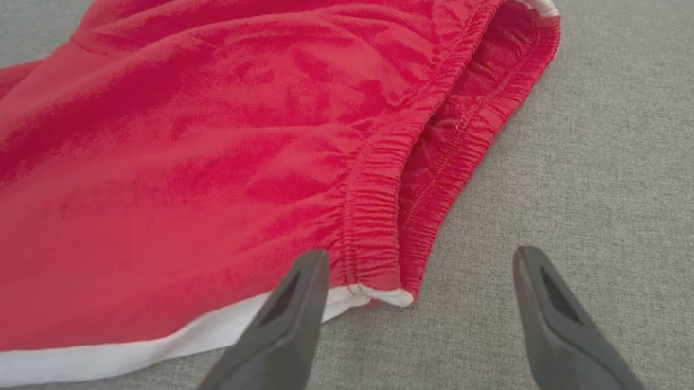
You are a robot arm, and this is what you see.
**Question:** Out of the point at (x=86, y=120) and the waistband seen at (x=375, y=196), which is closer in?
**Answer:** the waistband seen at (x=375, y=196)

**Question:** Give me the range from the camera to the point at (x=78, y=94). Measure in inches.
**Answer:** 9.5 in

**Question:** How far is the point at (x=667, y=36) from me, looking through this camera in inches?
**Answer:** 10.5 in

